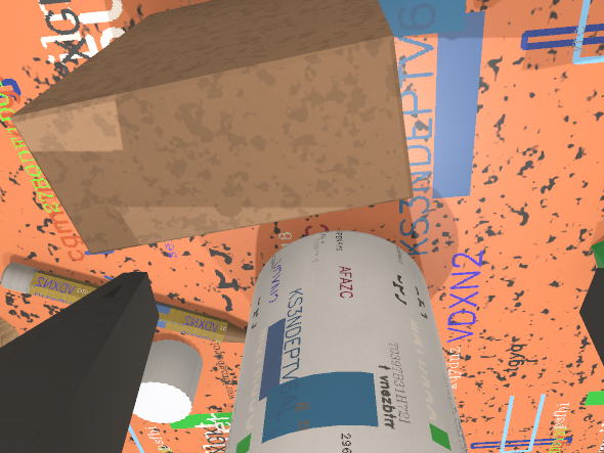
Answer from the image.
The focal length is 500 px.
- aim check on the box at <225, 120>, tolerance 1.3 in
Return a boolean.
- False
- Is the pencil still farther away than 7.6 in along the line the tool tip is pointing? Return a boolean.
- False
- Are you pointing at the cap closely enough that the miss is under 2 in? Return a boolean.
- False
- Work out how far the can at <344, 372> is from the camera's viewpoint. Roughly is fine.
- 5 in.
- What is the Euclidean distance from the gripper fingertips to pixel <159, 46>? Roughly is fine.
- 3 in.
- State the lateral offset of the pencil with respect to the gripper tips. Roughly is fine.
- 4 in left.
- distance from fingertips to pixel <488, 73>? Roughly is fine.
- 4 in.
